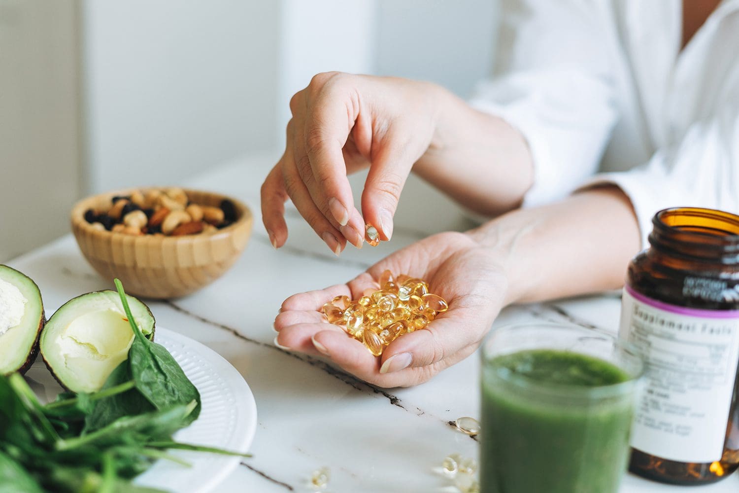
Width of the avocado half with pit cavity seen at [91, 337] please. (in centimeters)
6.9 centimeters.
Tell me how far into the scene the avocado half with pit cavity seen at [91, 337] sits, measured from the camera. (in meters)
0.662 meters.
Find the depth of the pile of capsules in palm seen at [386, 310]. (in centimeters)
71.2 centimeters.
